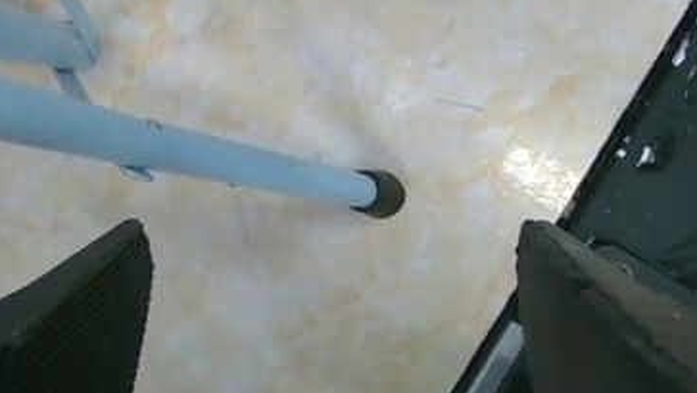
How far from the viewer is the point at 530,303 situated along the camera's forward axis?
14.1 centimetres

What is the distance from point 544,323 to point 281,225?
238mm

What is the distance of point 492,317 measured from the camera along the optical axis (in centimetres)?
35.7

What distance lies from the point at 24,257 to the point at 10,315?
298 millimetres

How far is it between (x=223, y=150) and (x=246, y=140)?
0.427 feet

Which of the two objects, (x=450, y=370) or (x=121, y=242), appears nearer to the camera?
(x=121, y=242)

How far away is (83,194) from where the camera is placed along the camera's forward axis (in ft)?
1.22

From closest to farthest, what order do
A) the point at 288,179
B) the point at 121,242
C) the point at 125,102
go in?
the point at 121,242 < the point at 288,179 < the point at 125,102

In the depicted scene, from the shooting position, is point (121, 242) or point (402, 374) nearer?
point (121, 242)

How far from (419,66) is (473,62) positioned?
0.89 inches

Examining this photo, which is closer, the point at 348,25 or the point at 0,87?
the point at 0,87

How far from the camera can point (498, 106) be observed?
0.35 metres

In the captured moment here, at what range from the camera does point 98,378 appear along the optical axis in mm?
115

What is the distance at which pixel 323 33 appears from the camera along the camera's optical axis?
1.159ft

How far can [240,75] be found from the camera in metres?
0.36

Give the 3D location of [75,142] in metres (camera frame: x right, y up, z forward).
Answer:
(-0.062, 0.012, 0.188)

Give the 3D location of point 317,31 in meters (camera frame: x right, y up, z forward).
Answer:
(-0.013, 0.071, 0.353)

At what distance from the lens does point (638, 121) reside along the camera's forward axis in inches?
13.50

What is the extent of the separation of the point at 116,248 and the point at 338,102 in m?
0.23

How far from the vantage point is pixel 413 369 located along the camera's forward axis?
0.36 metres

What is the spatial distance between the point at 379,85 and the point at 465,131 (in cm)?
4.1

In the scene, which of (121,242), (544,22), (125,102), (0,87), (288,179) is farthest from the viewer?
(125,102)

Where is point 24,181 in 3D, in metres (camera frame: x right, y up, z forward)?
(-0.148, 0.007, 0.374)
